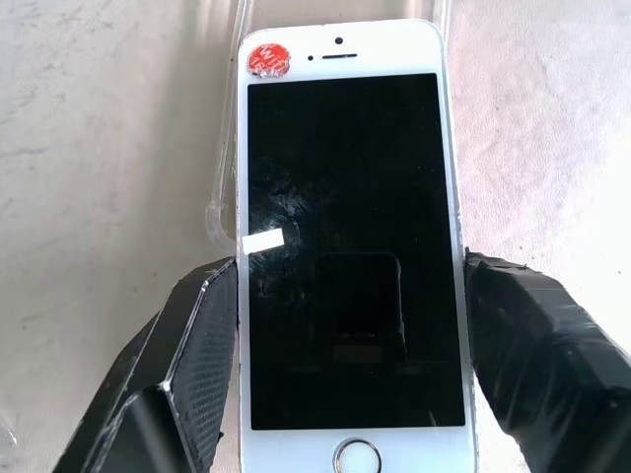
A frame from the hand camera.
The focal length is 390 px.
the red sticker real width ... 1 centimeter
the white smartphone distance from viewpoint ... 9 centimeters
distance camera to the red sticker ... 11 centimeters
